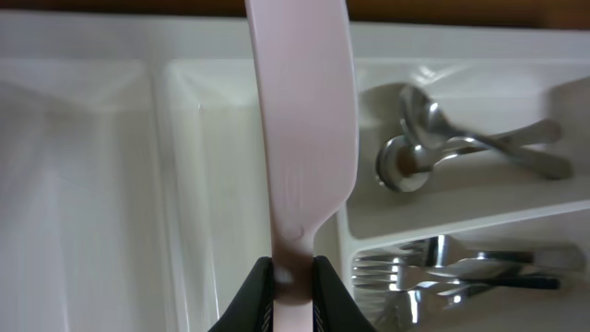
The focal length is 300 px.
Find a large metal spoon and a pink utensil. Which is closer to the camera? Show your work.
Large metal spoon: pixel (429, 129), depth ≈ 21.3 cm
Pink utensil: pixel (298, 27), depth ≈ 8.1 cm
Compare the depths: 8.1 < 21.3
Closer to the camera: pink utensil
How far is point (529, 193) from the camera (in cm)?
21.9
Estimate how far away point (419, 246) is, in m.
0.211
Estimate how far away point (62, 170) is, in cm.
16.6
